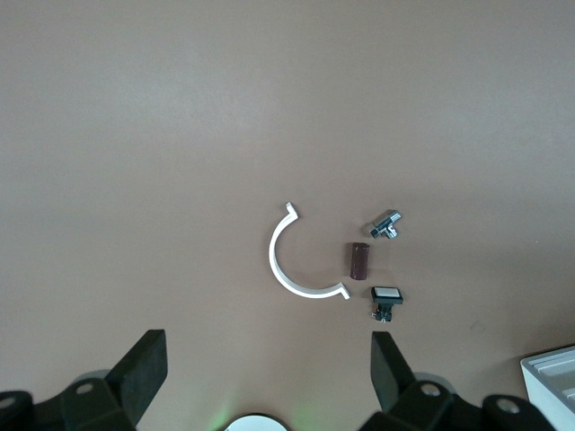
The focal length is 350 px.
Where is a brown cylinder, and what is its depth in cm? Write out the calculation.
Location: (360, 249)
Opposite edges: (358, 279), (361, 243)
Size in pixels = sqrt((361 - 358)^2 + (279 - 243)^2) = 36 px
True size ≈ 6.5 cm
Distance = focal length * true size / size in pixels = 350 * 6.5 / 36 = 63.2 cm
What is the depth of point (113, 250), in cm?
64.6
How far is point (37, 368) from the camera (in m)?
0.71
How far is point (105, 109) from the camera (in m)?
0.59
